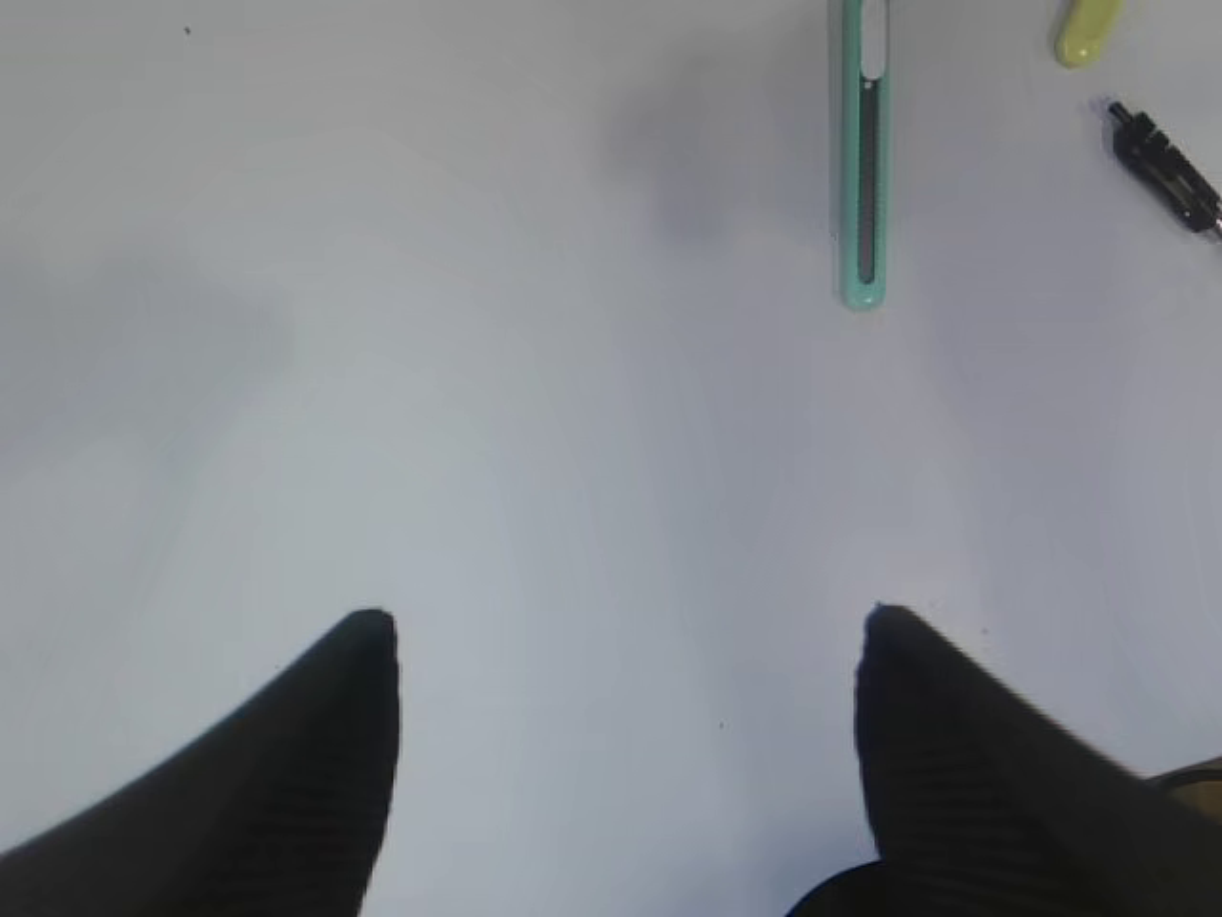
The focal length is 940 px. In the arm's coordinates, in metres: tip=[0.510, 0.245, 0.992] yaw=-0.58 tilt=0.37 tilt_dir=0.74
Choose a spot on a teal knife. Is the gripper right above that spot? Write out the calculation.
Teal knife: at (867, 42)
Going straight down, the gripper lands at: (563, 506)
Gap right in the picture ≈ 0.105 m
Gap up in the picture ≈ 0.164 m
Picture right, in the arm's axes = (cos(yaw), sin(yaw)) = (cos(-0.58), sin(-0.58)) = (0.836, -0.548)
Picture up, in the arm's axes = (-sin(yaw), cos(yaw)) = (0.548, 0.836)
Move = gap right * picture right + gap up * picture up = 0.105 * (0.836, -0.548) + 0.164 * (0.548, 0.836) = (0.178, 0.080) m
Goal = tip + move = (0.510, 0.245) + (0.178, 0.080) = (0.688, 0.325) m
Distance to move = sqrt(0.178^2 + 0.080^2) = 0.195 m
Lined up (within 0.02 m)? 0.195 >= 0.02, so no
